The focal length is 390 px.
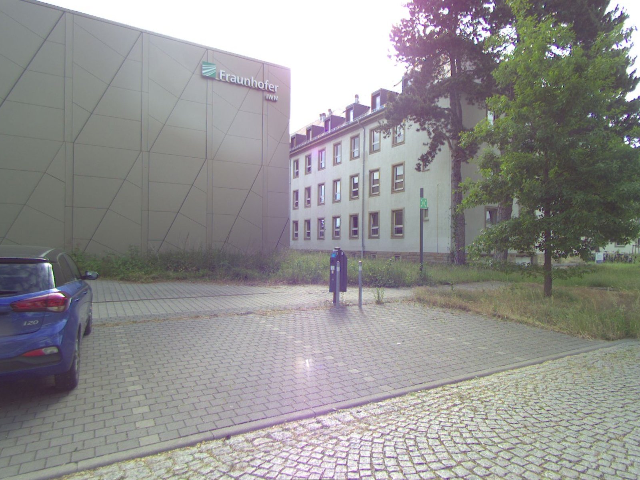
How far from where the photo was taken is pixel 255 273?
14.3 meters

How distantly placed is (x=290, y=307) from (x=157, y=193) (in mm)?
10812

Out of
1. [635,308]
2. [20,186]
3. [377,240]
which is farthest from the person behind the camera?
[377,240]

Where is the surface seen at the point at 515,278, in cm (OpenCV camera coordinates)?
(683, 129, 1378)

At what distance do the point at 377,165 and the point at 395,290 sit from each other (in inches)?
857

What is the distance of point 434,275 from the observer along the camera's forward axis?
15.5 meters

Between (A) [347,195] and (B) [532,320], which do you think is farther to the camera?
(A) [347,195]

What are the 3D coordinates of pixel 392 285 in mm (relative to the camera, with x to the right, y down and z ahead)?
(2458, 1496, 13331)

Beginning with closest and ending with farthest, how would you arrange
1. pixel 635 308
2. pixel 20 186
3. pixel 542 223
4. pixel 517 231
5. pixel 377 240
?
pixel 635 308
pixel 542 223
pixel 517 231
pixel 20 186
pixel 377 240

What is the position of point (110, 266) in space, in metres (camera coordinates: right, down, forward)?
(-7.26, 0.89, 13.64)

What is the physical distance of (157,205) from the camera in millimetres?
17101

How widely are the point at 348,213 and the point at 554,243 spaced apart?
27.0 m

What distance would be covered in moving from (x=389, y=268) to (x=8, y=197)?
1423 centimetres

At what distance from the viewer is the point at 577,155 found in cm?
1068

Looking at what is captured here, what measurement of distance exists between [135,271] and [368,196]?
23485 mm

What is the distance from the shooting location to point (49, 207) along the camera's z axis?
49.6 feet

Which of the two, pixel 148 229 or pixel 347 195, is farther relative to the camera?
pixel 347 195

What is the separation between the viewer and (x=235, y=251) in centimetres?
1546

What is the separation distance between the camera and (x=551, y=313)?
827cm

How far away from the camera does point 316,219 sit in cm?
4141

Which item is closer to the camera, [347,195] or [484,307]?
[484,307]

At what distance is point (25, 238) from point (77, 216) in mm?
1836

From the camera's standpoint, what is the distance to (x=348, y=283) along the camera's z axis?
44.6 ft
